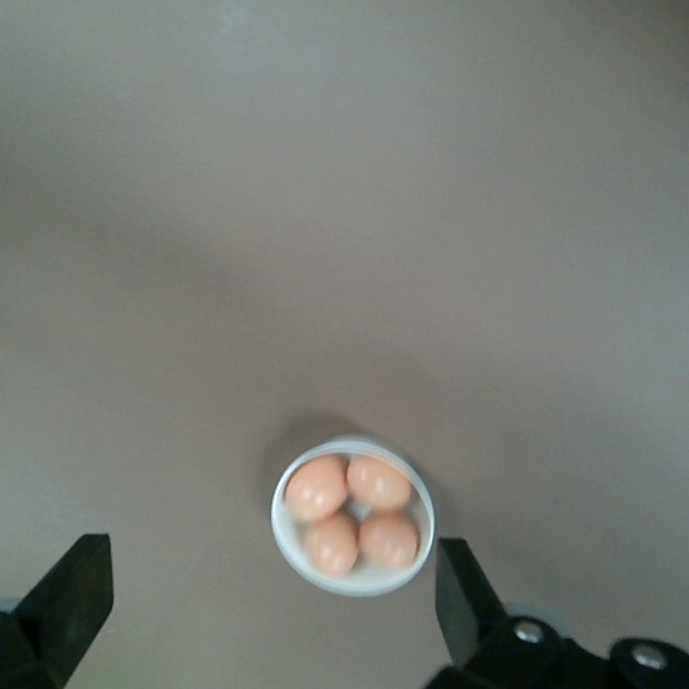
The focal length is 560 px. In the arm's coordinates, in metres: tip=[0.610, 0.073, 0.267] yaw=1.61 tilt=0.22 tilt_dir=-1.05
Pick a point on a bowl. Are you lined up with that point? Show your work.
Bowl: pixel (371, 580)
Going straight down, the gripper lands at: (367, 348)
Gap right in the image ≈ 0.008 m
Gap up in the image ≈ -0.173 m
Image right, in the arm's axes = (cos(yaw), sin(yaw)) = (cos(1.61), sin(1.61)) = (-0.039, 0.999)
Image up, in the arm's axes = (-sin(yaw), cos(yaw)) = (-0.999, -0.039)
Move = gap right * image right + gap up * image up = 0.008 * (-0.039, 0.999) + (-0.173) * (-0.999, -0.039) = (0.173, 0.015) m
Goal = tip + move = (0.610, 0.073) + (0.173, 0.015) = (0.783, 0.088) m
Distance to move = sqrt(0.173^2 + 0.015^2) = 0.174 m
Lined up (within 0.02 m)? 0.174 >= 0.02, so no
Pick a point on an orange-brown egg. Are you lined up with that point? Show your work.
Orange-brown egg: pixel (316, 491)
Going straight down, the gripper lands at: (367, 348)
Gap right in the image ≈ -0.031 m
Gap up in the image ≈ -0.096 m
Image right, in the arm's axes = (cos(yaw), sin(yaw)) = (cos(1.61), sin(1.61)) = (-0.039, 0.999)
Image up, in the arm's axes = (-sin(yaw), cos(yaw)) = (-0.999, -0.039)
Move = gap right * image right + gap up * image up = -0.031 * (-0.039, 0.999) + (-0.096) * (-0.999, -0.039) = (0.097, -0.027) m
Goal = tip + move = (0.610, 0.073) + (0.097, -0.027) = (0.707, 0.046) m
Distance to move = sqrt(0.097^2 + (-0.027)^2) = 0.101 m
Lined up (within 0.02 m)? 0.101 >= 0.02, so no
